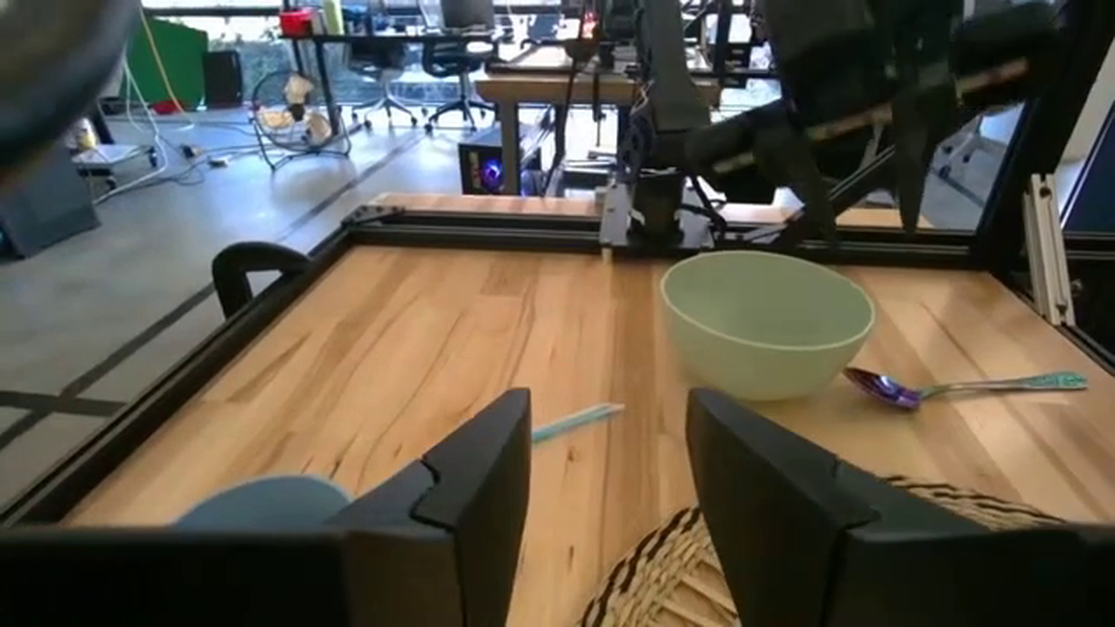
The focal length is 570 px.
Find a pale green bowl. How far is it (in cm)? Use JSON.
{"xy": [769, 316], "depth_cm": 49.7}
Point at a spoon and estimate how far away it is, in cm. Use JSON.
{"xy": [880, 385], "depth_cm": 43.1}
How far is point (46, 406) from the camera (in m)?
1.820
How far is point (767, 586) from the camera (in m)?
0.075
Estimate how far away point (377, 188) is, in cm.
358.0
